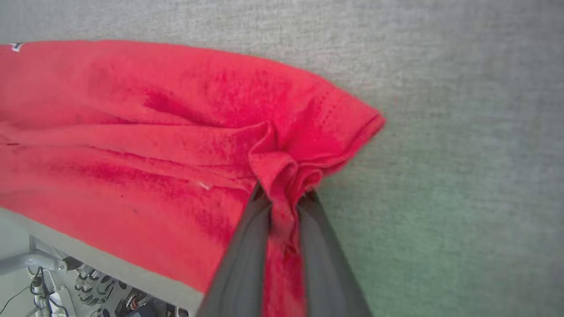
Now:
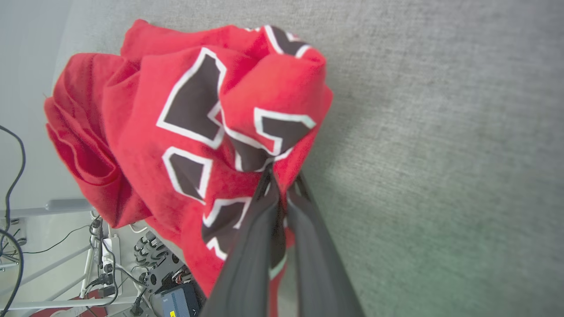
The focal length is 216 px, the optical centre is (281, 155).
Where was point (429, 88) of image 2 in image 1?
[210, 26]
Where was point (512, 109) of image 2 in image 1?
[265, 28]
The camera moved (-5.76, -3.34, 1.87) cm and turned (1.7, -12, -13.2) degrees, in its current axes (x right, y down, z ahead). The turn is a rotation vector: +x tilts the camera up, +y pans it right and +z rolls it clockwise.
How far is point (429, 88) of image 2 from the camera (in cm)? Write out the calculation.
Same point in image 1: (210, 26)
Lens distortion: small
Without the rotation = (210, 26) rotated by (-1.7, 12, 13.2) degrees = (287, 31)
Parallax in x = 287 - 429 = -142 px
Pixels from centre = 287 - 281 = 6 px
Depth = (focal length * move right - pixels from centre * move ahead) / parallax = (216 * (-5.76) - 6 * 1.87) / (-142) = (-1244.16 - 11.22) / (-142) = -1255.38 / (-142) = 8.8 cm
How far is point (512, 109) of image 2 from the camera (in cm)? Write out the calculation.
Same point in image 1: (265, 28)
Lens distortion: too large to triangulate
Estimated depth ≈ 7.2 cm
